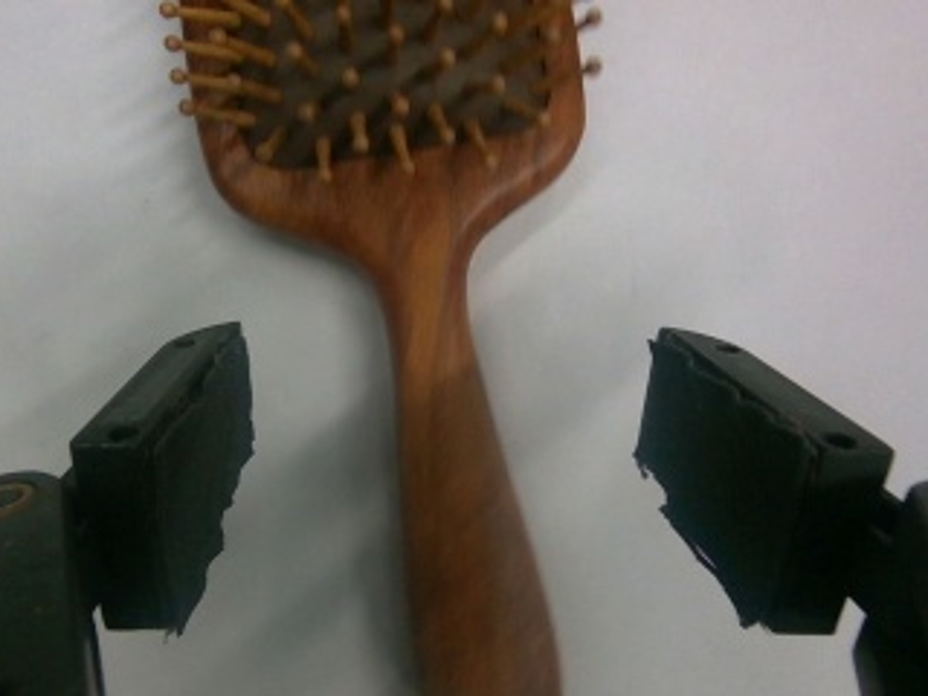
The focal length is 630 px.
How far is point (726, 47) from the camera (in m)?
0.153
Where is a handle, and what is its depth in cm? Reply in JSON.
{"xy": [485, 636], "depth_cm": 12.4}
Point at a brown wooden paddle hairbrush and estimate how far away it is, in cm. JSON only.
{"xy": [387, 108], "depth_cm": 12.6}
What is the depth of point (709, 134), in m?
0.152
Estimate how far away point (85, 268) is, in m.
0.144
